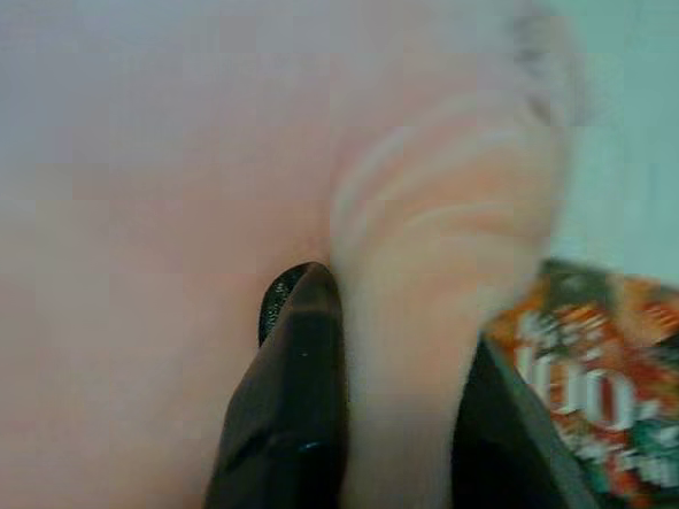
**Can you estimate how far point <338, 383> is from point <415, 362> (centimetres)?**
1.2 centimetres

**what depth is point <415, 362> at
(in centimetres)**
6.2 centimetres

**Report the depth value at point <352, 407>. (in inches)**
2.3 inches

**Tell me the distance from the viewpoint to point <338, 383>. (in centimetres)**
5.7 centimetres

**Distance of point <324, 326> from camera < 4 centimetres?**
no

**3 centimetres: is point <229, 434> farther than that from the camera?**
yes

